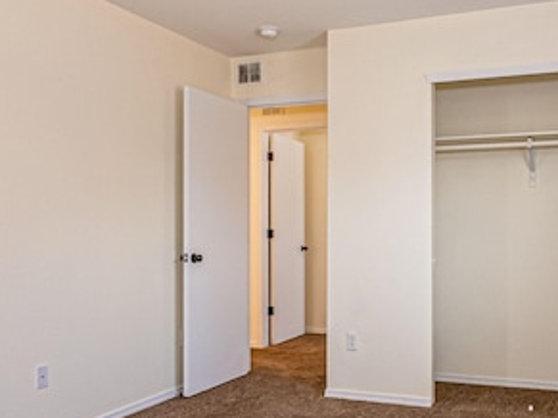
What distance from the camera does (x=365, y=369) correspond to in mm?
4080

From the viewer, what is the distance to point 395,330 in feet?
13.1

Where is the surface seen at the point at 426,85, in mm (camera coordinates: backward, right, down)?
(-3956, 978, -807)

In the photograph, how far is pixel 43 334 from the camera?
3.40 meters

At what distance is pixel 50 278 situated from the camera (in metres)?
3.46

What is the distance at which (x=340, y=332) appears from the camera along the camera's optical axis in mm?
4171

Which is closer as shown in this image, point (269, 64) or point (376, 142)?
point (376, 142)

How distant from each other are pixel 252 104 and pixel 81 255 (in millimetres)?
1953

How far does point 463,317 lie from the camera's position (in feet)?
14.8

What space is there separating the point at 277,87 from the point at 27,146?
2066 millimetres

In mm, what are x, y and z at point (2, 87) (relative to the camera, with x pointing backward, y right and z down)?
(-3257, -1349, -597)

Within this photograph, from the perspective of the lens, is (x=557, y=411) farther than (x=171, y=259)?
No

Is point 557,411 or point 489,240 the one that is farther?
point 489,240

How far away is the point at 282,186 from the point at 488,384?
295cm

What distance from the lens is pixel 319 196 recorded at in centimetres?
686

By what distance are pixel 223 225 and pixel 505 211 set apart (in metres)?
2.09

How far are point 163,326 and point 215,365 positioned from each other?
1.69 ft

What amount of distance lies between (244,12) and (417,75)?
117cm

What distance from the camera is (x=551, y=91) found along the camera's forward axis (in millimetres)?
4213

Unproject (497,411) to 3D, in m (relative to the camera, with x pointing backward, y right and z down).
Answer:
(-3.70, 1.40, 1.29)

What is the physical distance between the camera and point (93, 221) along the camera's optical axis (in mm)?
3743
